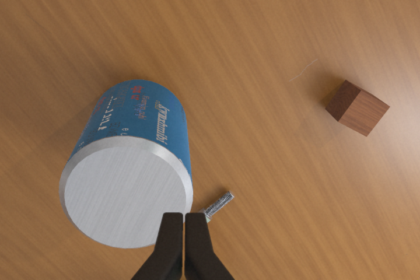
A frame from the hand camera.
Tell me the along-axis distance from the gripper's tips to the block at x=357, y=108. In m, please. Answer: ~0.156 meters
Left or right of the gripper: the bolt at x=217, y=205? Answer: right
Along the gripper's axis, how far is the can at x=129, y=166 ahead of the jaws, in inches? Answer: ~2.6 inches
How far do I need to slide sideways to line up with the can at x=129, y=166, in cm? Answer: left by 2.9 centimeters
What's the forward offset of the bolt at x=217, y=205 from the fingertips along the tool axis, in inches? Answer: ~6.5 inches
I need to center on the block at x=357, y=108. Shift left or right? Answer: right
